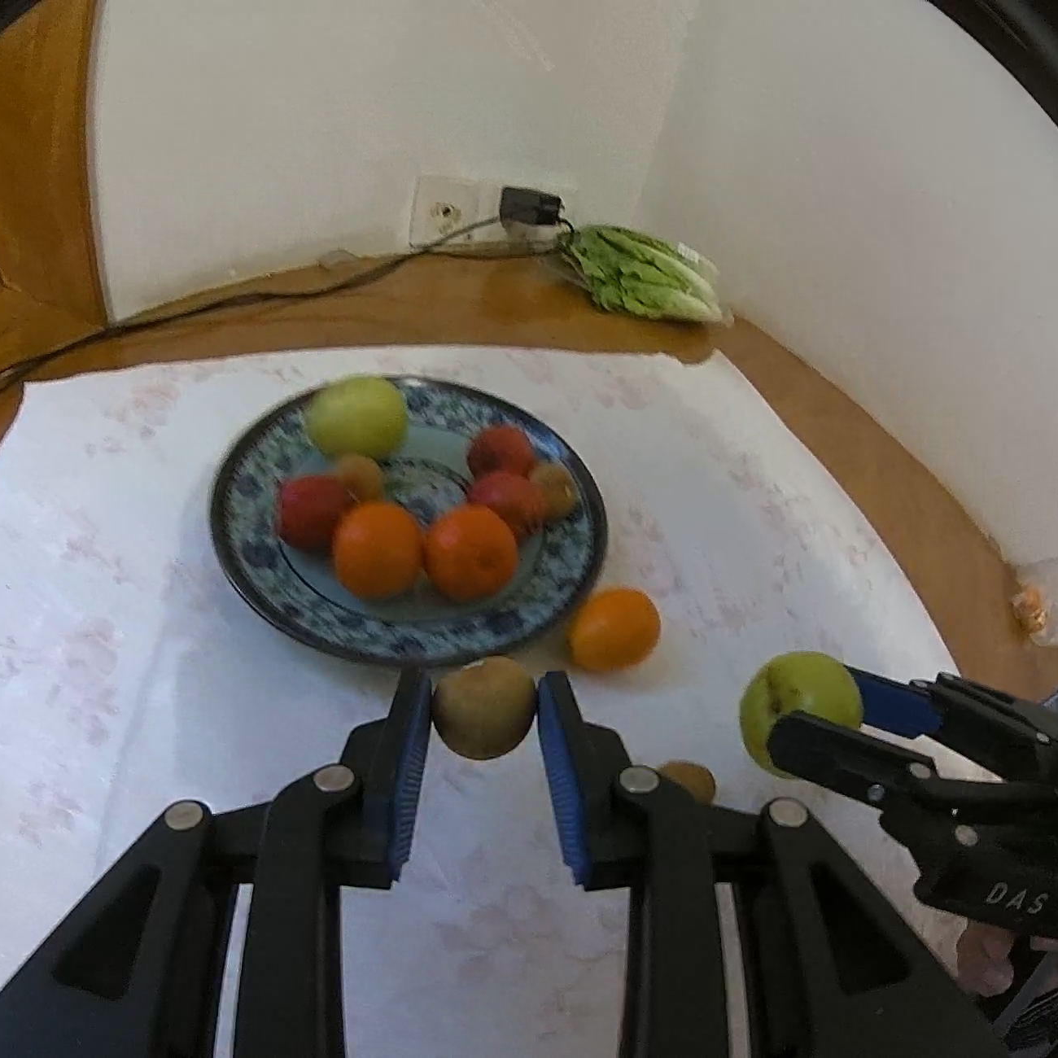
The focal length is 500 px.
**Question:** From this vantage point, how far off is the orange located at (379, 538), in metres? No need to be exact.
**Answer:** 0.17 m

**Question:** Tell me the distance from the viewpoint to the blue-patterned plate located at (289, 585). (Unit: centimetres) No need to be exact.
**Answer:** 18 cm

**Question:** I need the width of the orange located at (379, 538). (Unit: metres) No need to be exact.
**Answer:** 0.03 m

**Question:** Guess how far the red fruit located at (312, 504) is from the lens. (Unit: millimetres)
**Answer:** 178 mm

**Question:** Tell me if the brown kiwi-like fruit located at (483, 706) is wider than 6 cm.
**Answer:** no

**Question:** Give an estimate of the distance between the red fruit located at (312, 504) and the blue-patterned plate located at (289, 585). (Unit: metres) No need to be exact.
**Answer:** 0.03 m

